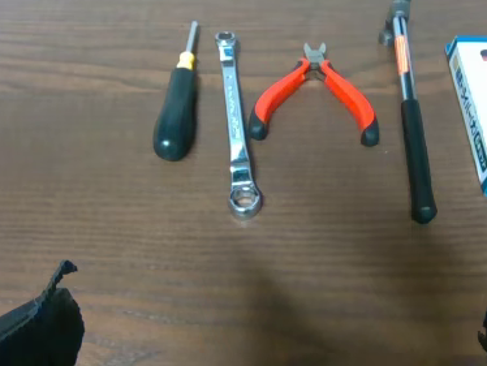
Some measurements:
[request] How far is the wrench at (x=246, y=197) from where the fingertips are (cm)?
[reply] ~15.5 cm.
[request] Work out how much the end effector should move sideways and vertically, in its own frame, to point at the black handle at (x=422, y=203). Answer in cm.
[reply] 8.0 cm to the right / 4.6 cm down.
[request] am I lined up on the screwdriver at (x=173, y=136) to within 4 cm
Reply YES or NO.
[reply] NO.
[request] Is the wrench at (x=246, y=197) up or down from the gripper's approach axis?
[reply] Down.
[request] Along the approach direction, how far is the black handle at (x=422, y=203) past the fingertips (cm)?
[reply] ~13.8 cm.
